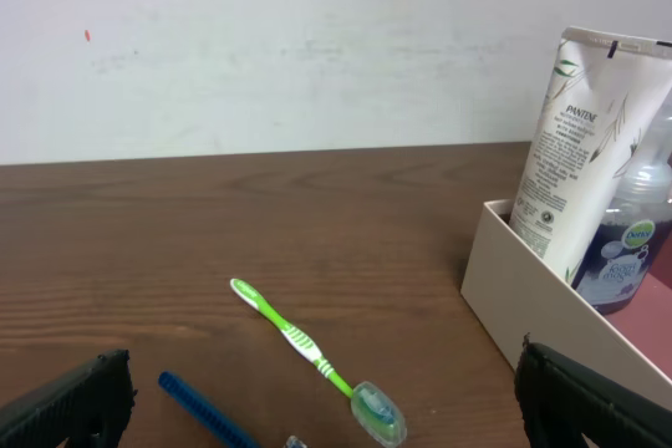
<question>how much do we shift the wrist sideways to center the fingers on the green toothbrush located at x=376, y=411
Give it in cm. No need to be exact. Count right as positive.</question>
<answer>+4</answer>
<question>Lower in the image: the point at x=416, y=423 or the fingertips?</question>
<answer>the point at x=416, y=423</answer>
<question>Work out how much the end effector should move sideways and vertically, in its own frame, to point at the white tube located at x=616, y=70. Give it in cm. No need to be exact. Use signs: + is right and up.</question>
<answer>(+16, +5)</answer>
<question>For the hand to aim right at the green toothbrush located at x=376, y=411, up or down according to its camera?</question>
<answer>down</answer>
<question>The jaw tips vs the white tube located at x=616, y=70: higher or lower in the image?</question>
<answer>lower</answer>
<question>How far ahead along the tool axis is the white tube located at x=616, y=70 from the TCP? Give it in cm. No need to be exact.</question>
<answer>15</answer>
